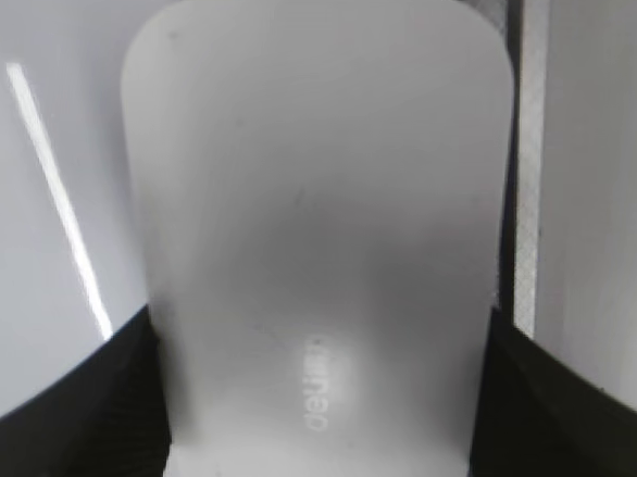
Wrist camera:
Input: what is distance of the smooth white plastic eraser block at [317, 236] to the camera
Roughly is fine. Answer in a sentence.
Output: The estimated depth of the smooth white plastic eraser block at [317, 236] from the camera is 90 millimetres.
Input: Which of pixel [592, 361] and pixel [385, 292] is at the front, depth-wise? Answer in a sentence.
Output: Checking pixel [592, 361] against pixel [385, 292], the one with less depth is pixel [385, 292].
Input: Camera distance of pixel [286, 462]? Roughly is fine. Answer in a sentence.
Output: Looking through the camera, pixel [286, 462] is about 111 millimetres away.
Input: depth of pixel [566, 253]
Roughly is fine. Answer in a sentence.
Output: Pixel [566, 253] lies at roughly 129 millimetres from the camera.
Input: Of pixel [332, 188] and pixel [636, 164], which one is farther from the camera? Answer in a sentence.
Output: Out of pixel [636, 164] and pixel [332, 188], the one further from the camera is pixel [636, 164].
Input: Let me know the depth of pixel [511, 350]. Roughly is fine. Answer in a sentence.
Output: From the lens, pixel [511, 350] is about 92 millimetres away.
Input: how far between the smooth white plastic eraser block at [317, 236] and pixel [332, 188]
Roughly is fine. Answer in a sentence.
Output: distance from the smooth white plastic eraser block at [317, 236] to pixel [332, 188] is roughly 9 millimetres
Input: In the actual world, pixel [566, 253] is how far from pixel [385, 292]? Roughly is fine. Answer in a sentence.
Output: Pixel [566, 253] and pixel [385, 292] are 60 millimetres apart.
